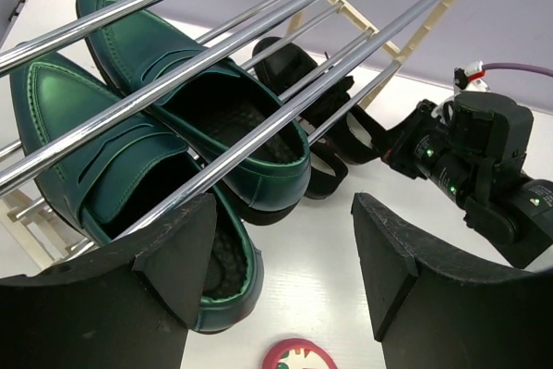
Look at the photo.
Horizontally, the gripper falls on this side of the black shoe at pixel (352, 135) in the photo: left
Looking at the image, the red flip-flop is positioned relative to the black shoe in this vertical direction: down.
